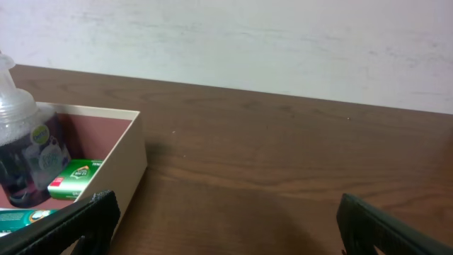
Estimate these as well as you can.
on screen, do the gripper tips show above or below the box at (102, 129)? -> In the photo, the gripper tips are below the box at (102, 129).
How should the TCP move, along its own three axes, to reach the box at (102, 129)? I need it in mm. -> You'd move 162 mm left, 59 mm down and 201 mm forward.
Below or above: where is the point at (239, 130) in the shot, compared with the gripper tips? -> The point at (239, 130) appears above the gripper tips in the shot.
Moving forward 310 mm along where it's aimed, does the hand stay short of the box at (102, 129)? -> No.
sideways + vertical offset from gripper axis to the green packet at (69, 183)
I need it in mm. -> Shift 179 mm left and 98 mm down.
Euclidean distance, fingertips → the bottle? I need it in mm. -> I'd put it at 256 mm.
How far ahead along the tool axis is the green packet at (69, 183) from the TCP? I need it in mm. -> Roughly 138 mm.
